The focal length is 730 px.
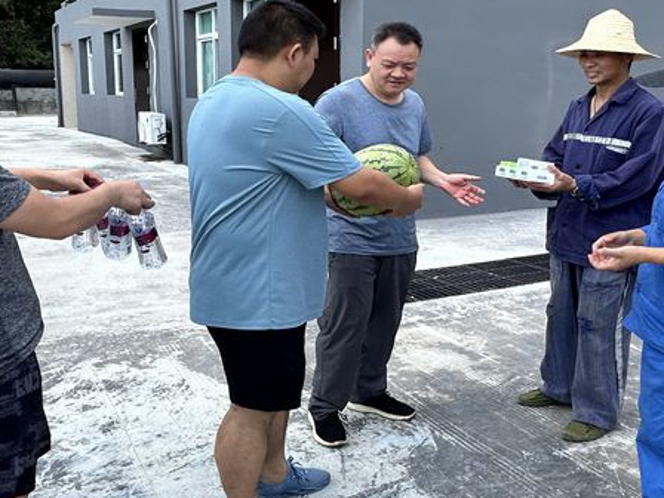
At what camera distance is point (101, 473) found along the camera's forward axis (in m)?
2.94

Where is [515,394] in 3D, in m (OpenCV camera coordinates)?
(0.92, 0.73, 3.59)

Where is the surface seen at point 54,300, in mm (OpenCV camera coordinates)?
(-1907, 345, 5245)

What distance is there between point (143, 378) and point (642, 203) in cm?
259

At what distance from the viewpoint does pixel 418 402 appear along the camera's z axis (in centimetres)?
353

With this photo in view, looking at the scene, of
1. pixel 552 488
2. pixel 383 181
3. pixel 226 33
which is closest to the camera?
pixel 383 181

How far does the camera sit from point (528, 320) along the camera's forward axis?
186 inches

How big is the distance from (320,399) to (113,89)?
1725 centimetres

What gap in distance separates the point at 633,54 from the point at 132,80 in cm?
1554

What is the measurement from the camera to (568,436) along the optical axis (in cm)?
313

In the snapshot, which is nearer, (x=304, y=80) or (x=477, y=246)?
(x=304, y=80)

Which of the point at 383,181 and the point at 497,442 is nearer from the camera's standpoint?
the point at 383,181

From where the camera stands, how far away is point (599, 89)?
3191 millimetres

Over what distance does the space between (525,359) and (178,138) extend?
1082 cm

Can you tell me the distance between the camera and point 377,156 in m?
2.92

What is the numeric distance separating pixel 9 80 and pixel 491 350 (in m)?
29.3

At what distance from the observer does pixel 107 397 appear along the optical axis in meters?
3.61

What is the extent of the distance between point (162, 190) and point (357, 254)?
7.59 metres

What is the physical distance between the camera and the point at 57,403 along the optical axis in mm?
3560

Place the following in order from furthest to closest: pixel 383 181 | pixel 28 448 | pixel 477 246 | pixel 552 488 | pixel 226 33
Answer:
1. pixel 226 33
2. pixel 477 246
3. pixel 552 488
4. pixel 383 181
5. pixel 28 448

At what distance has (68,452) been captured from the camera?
3104 millimetres

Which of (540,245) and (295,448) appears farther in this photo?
(540,245)

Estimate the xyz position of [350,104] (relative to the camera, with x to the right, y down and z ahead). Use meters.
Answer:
(0.09, -0.63, 3.12)
